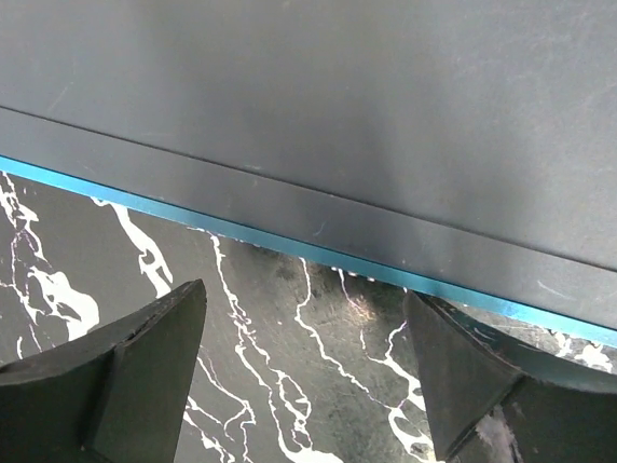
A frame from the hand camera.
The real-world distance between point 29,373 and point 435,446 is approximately 102 millimeters.
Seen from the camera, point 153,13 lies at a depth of 111 millimeters.
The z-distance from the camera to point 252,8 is 106 millimeters.
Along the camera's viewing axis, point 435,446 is 116 millimeters out.
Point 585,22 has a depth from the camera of 92 millimeters.
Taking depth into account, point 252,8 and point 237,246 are 93 millimeters apart.
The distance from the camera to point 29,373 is 65 millimeters.
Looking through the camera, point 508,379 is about 74 millimeters away.
